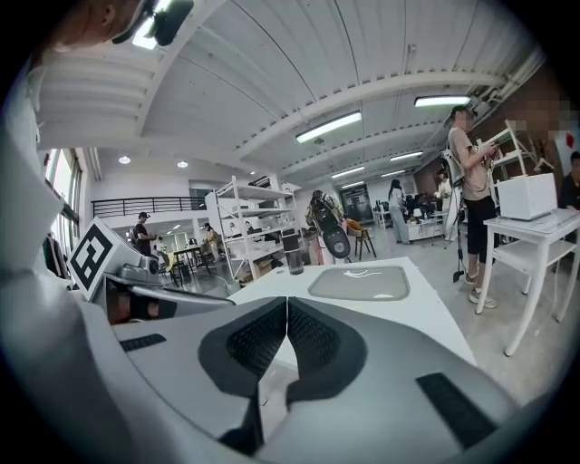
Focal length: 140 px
- the flask seen at (294, 255) range from camera: 74 centimetres
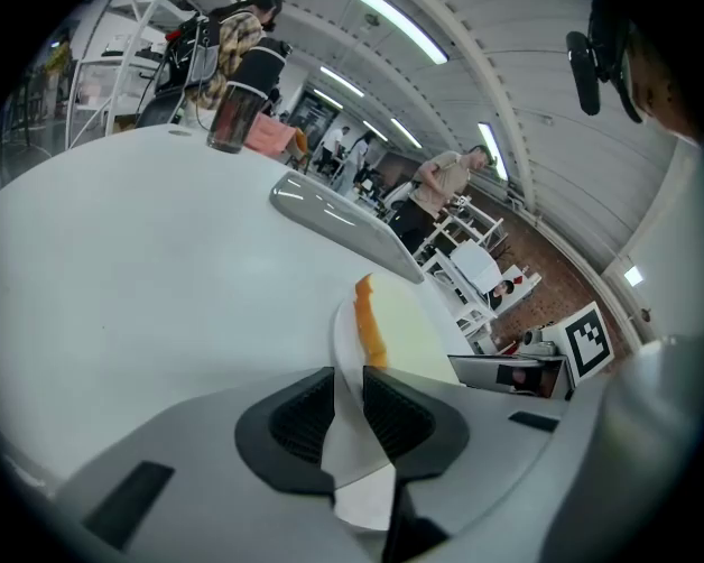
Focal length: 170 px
- the spot at (230, 345) range from camera: 8 centimetres
